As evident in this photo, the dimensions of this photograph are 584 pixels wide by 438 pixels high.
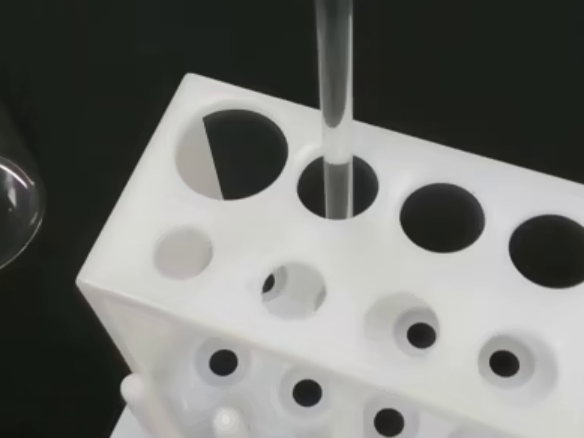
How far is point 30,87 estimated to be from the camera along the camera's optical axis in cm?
37.4

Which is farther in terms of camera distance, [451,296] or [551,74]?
[551,74]

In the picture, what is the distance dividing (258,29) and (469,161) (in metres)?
0.166

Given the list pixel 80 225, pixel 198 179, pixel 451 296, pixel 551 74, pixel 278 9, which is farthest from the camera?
pixel 278 9

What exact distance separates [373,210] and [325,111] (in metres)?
0.029

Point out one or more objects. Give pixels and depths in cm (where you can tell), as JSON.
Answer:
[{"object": "clear glass rod", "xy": [332, 48]}, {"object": "white test tube rack", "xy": [461, 401], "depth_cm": 20.9}]

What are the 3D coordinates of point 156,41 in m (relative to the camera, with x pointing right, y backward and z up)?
(-0.056, -0.382, 0.073)

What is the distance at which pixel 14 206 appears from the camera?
1.053 ft

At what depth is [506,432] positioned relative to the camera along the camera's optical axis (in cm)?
20.6

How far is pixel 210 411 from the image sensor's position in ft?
0.973

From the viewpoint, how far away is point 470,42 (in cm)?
37.3

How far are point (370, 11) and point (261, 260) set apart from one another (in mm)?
185

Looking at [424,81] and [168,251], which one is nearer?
[168,251]

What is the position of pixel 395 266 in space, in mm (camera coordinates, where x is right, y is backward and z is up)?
(26, -227, -12)

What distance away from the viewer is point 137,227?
0.779ft

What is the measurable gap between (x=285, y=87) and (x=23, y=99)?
4.15 inches

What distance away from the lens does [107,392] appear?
0.308 m

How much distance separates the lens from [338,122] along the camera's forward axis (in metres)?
0.225
